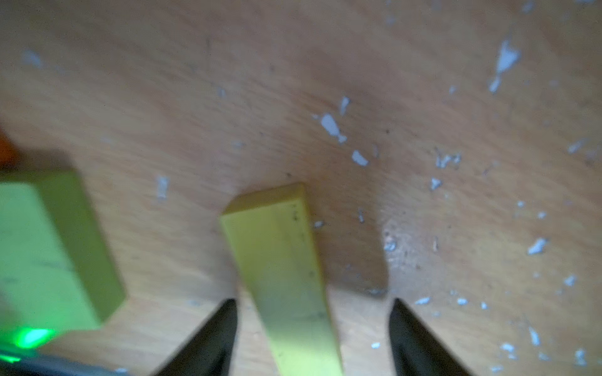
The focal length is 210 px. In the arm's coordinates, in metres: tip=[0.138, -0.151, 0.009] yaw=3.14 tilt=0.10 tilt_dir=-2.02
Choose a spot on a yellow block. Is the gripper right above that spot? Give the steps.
Yellow block: at (266, 227)
Where the gripper would land: (308, 309)
Gap right in the image ≈ -0.013 m
Gap up in the image ≈ 0.046 m
Image right, in the arm's axes = (cos(yaw), sin(yaw)) = (cos(3.14), sin(3.14)) = (-1.000, 0.002)
Image up, in the arm's axes = (-sin(yaw), cos(yaw)) = (-0.002, -1.000)
Move = gap right × image right + gap up × image up = -0.013 × (-1.000, 0.002) + 0.046 × (-0.002, -1.000) = (0.013, -0.046) m
Goal = tip + move = (0.138, -0.151) + (0.013, -0.046) = (0.151, -0.197) m
Length of the move = √(0.013² + (-0.046)²) = 0.048 m
Lined up (within 0.02 m)? 0.048 ≥ 0.02, so no
